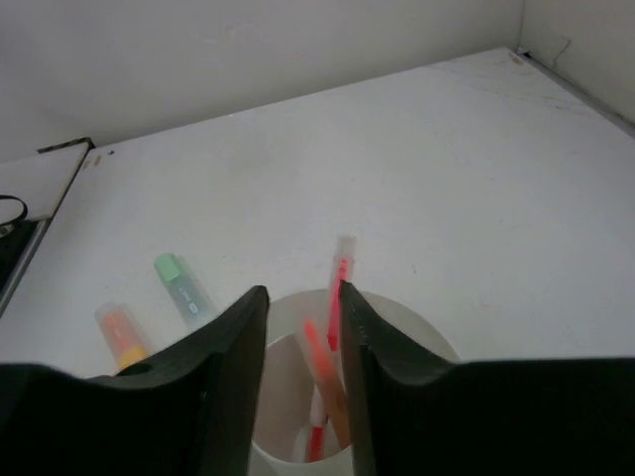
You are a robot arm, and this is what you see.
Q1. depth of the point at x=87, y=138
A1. It's 66.5 centimetres away.

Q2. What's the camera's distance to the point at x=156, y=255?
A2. 43.4 centimetres.

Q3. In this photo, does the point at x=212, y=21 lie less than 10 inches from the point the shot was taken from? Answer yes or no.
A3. No.

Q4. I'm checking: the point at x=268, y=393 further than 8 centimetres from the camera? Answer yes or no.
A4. Yes.

